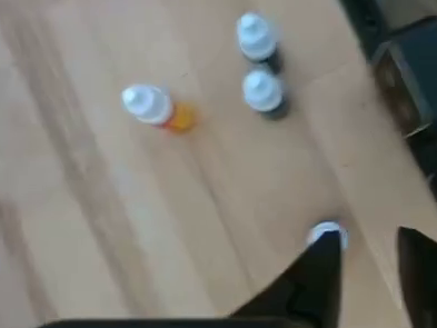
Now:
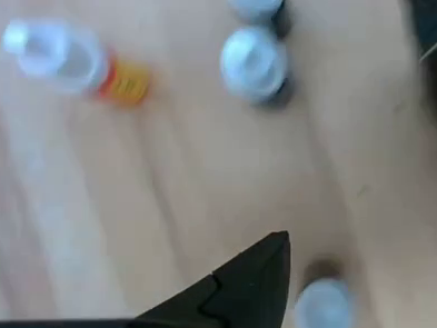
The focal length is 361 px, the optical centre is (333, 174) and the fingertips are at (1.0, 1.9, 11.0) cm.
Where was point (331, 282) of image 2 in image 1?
[332, 223]
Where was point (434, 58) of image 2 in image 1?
[376, 70]
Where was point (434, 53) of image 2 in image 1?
[376, 67]
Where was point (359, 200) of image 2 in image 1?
[345, 171]
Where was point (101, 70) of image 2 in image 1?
[169, 110]
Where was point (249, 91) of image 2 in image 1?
[262, 109]
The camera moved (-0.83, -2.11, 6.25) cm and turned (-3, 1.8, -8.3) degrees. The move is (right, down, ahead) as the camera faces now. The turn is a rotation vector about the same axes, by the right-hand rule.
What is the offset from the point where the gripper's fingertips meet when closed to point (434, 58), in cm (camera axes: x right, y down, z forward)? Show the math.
Same point in image 1: (376, 70)
Lens distortion: small
Corrected for the turn = (376, 70) rotated by (3, -1.8, 8.3) degrees = (381, 56)
Shift in x = 381 - 434 = -53 px
Pixels from centre = 381 - 333 = 48 px
Depth = (focal length × move right - pixels from centre × move ahead) / shift = (361 × (-0.83) - 48 × 6.25) / (-53) = (-299.63 - 300) / (-53) = -599.63 / (-53) = 11.3 cm
Right of the camera = (x - centre x) × depth / focal length = (434 - 333) × 11.3 / 361 = 3.2 cm
Down from the camera = (y - centre y) × depth / focal length = (58 - 174) × 11.3 / 361 = -3.6 cm
Offset = (right, down, depth) - fingertips = (3.2, -3.6, 11.3) - (1.0, 1.9, 11.0) = (2.2, -5.5, 0.3) cm
Is that point where the fingertips would close? no
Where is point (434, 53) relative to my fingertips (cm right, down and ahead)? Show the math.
Same point in image 1: (376, 67)
Lens distortion: small
Corrected for the turn = (376, 67) rotated by (3, -1.8, 8.3) degrees = (382, 53)
Shift in x = 382 - 434 = -52 px
Pixels from centre = 382 - 333 = 49 px
Depth = (focal length × move right - pixels from centre × move ahead) / shift = (361 × (-0.83) - 49 × 6.25) / (-52) = (-299.63 - 306.25) / (-52) = -605.88 / (-52) = 11.7 cm
Right of the camera = (x - centre x) × depth / focal length = (434 - 333) × 11.7 / 361 = 3.3 cm
Down from the camera = (y - centre y) × depth / focal length = (53 - 174) × 11.7 / 361 = -3.9 cm
Offset = (right, down, depth) - fingertips = (3.3, -3.9, 11.7) - (1.0, 1.9, 11.0) = (2.3, -5.8, 0.7) cm
Is that point where the fingertips would close? no
